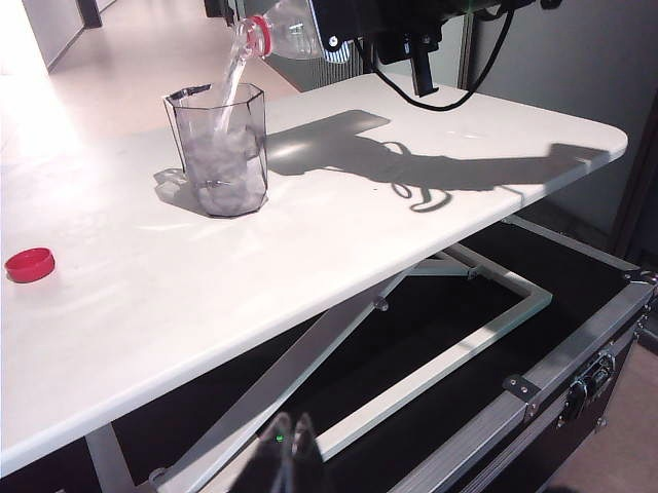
what is distance between the surface at (58, 97) and the surface at (21, 136)
3.0 feet
Range to the surface at (58, 97)?
12.4 feet
Report the depth value at the surface at (247, 250).
1.3 feet
Is it more than 10 feet from the camera to the surface at (534, 78)?
No
Determine whether the surface at (159, 347) is positioned farther from the camera than the surface at (136, 107).
No
Estimate how far from the lens the surface at (21, 136) is.
9.9 feet
Can you measure the surface at (159, 347) to the surface at (247, 250)?
0.4 feet
Find the distance between the surface at (136, 107) and the surface at (534, 78).
10.1 feet
